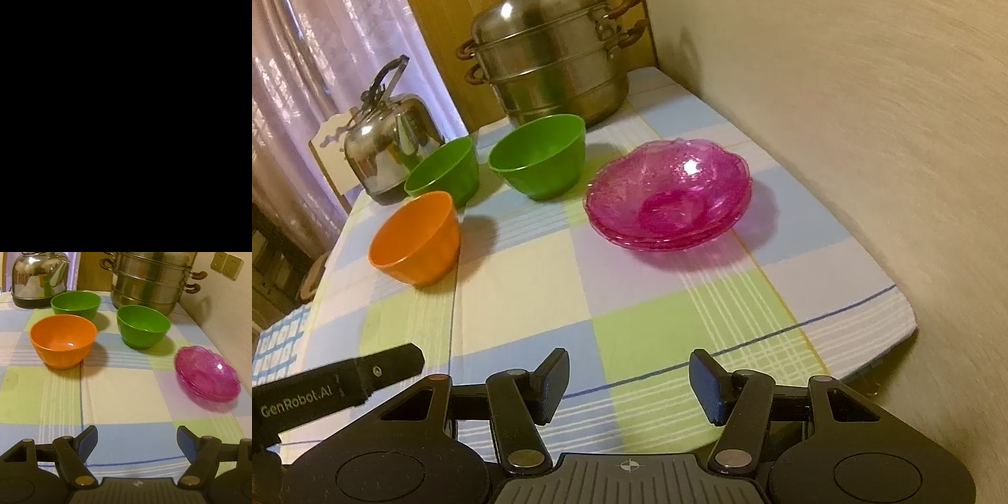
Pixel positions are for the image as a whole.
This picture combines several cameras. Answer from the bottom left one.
<question>Check: the steel kettle at (40, 280) nearer than 97 centimeters to camera?</question>
<answer>yep</answer>
<question>Which object lies further away from the lens, point (190, 393) or the tiered steel steamer pot at (152, 275)?</question>
<answer>tiered steel steamer pot at (152, 275)</answer>
<question>Depth-wise, the orange bowl at (63, 340) or the checked tablecloth at (118, 399): which comes first?</question>
<answer>checked tablecloth</answer>
<question>Compute the depth of point (225, 377) in camera coordinates. In cm, please. Just the number.</question>
<answer>42.4</answer>
<question>I want to know how far point (65, 322) is from the camera. In cm, please. Just the number.</question>
<answer>41.2</answer>
<question>Can you see whether point (156, 371) or point (198, 336) is farther from the camera?</question>
<answer>point (198, 336)</answer>
<question>Is point (52, 399) less than 16 centimeters out from the lens?</question>
<answer>nope</answer>
